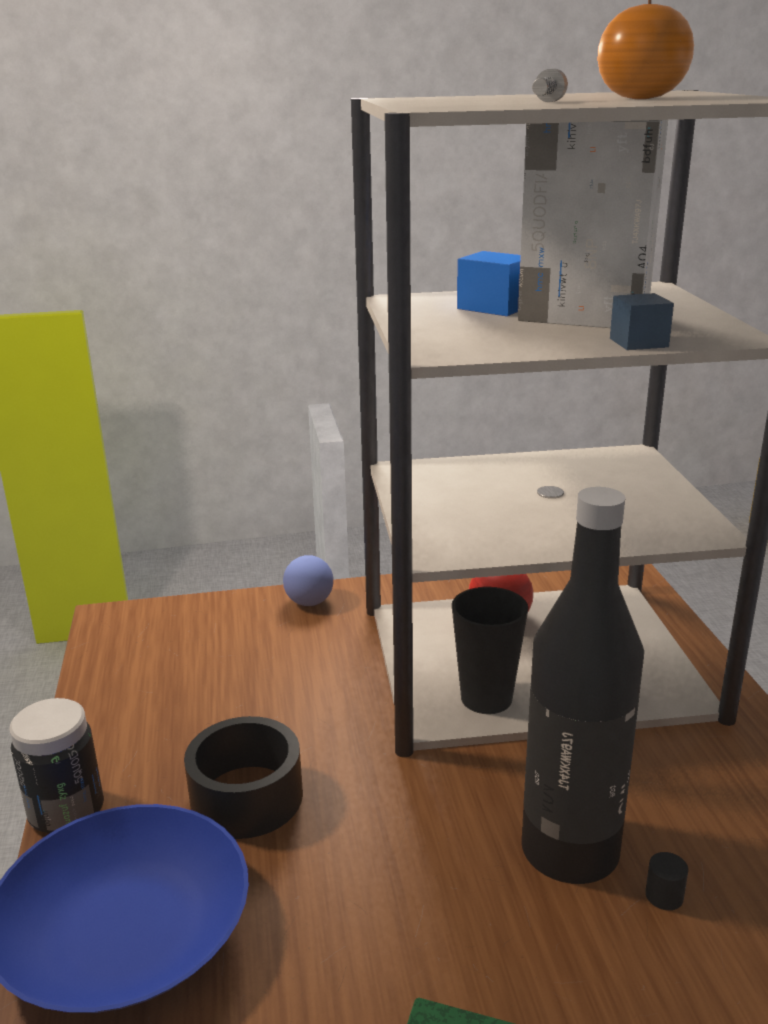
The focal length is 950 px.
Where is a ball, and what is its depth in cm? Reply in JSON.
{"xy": [308, 580], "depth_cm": 104.4}
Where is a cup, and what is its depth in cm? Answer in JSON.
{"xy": [488, 646], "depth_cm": 84.0}
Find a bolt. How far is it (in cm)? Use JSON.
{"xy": [550, 85], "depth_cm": 69.1}
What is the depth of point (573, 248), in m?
0.77
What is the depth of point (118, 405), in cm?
298.4
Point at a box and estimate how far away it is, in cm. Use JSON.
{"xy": [588, 217], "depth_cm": 75.6}
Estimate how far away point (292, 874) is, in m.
0.72
